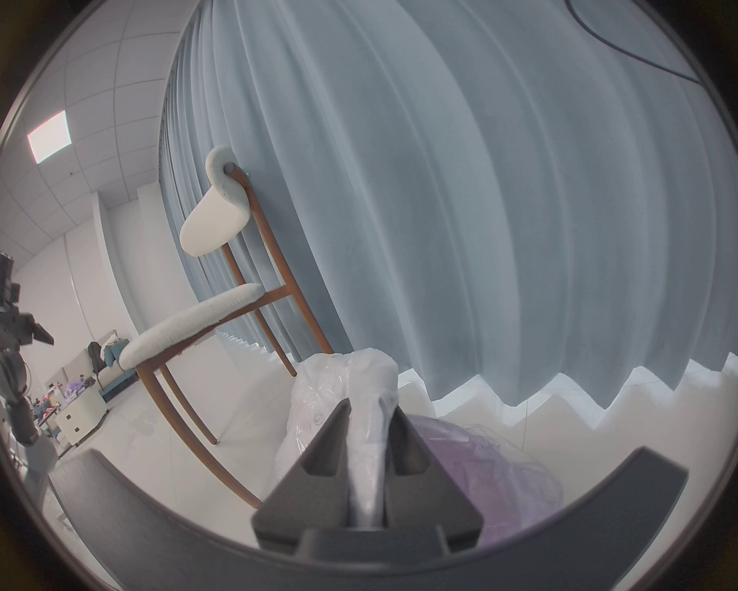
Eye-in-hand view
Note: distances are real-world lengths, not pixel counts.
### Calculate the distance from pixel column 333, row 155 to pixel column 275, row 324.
In the real scene, pixel column 333, row 155 and pixel column 275, row 324 are separated by 27 inches, point to point.

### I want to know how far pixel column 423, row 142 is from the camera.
From where the picture was taken, pixel column 423, row 142 is about 12 inches away.

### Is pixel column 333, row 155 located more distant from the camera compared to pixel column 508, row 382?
Yes

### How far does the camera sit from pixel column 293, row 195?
The estimated depth of pixel column 293, row 195 from the camera is 16 inches.

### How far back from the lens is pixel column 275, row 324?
Measured from the camera, pixel column 275, row 324 is 32 inches away.

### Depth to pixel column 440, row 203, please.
The camera is separated from pixel column 440, row 203 by 13 inches.

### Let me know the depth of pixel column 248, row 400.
The depth of pixel column 248, row 400 is 28 inches.

